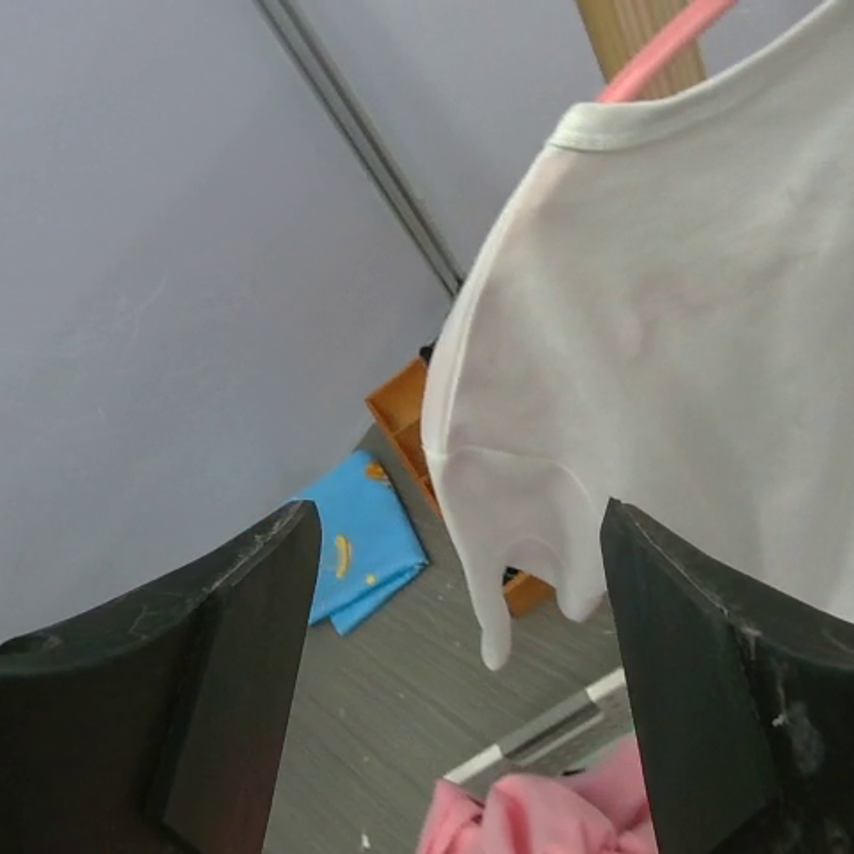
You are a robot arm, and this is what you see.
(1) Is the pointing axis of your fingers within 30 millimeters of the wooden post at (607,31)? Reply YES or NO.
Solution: NO
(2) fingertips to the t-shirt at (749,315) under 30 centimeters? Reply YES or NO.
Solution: YES
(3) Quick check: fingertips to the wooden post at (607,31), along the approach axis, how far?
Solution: 235 millimeters
